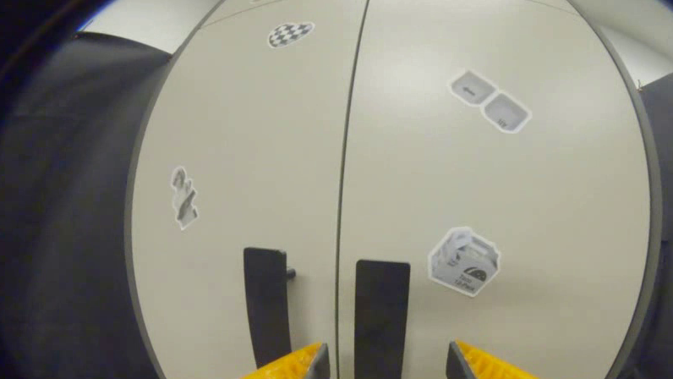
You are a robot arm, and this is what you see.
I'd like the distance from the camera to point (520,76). 15.8 cm
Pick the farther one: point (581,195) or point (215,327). point (215,327)
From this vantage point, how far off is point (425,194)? 16.6 cm
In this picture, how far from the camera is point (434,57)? 18.1 cm
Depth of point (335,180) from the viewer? 18.6 cm
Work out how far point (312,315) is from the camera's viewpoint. 17.8 cm
